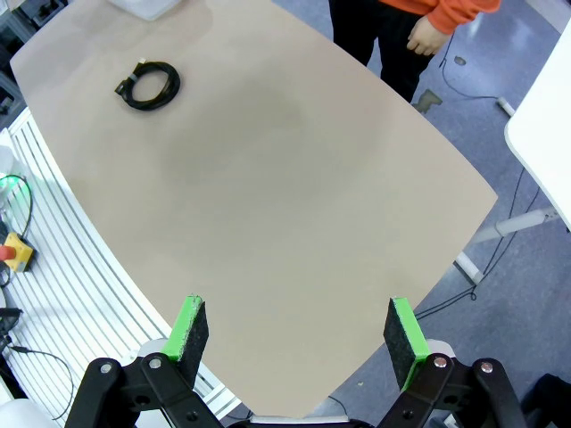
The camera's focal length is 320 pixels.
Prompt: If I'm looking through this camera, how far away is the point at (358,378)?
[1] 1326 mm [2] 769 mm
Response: 1

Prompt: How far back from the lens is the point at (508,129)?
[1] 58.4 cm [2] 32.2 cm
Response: 1

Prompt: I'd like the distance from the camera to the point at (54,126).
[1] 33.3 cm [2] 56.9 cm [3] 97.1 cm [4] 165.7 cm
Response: 2

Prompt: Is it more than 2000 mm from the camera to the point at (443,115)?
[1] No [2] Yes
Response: 1

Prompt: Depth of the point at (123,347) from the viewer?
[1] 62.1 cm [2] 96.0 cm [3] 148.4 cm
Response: 1

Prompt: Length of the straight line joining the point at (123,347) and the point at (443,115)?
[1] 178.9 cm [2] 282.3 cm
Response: 1

